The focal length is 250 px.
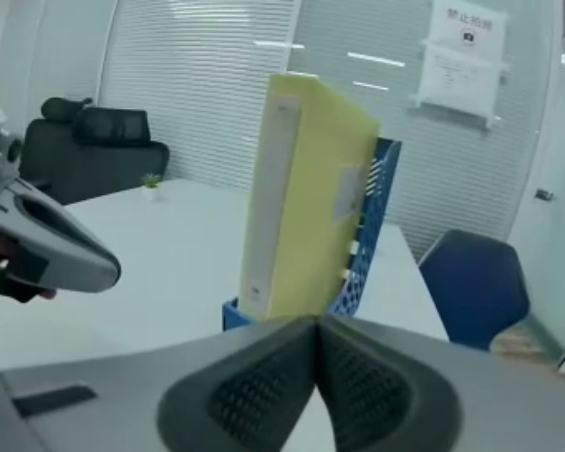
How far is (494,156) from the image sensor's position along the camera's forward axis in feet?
2.483

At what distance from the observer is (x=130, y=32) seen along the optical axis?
39.54 inches

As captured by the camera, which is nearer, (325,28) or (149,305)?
(149,305)

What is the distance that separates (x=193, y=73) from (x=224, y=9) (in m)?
0.321

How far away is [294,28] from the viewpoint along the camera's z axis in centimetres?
80.0

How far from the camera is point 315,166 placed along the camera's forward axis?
192 millimetres

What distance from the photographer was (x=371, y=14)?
708 millimetres

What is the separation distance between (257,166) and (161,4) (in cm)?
140.6

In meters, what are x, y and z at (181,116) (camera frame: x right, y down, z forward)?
(-0.478, -0.490, 1.059)

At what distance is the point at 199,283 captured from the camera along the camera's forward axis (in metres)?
0.463

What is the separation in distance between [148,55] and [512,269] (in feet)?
6.002

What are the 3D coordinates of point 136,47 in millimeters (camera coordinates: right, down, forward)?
(-786, -885, 1018)

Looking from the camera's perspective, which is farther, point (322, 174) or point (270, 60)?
point (270, 60)

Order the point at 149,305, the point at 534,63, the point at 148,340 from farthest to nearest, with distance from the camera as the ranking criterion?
the point at 534,63
the point at 149,305
the point at 148,340

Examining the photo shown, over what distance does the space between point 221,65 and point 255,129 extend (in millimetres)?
332

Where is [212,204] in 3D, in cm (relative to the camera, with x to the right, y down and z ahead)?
(-24.7, -7.3, 87.7)

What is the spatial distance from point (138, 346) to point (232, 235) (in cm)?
39.6

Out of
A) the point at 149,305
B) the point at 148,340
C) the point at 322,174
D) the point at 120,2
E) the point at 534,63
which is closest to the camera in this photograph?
the point at 322,174

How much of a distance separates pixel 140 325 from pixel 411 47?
44.31 inches

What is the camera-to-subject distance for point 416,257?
975 millimetres

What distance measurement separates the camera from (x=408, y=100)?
0.787 meters

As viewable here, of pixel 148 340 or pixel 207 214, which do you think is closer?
pixel 148 340

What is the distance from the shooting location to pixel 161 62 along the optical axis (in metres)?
1.004
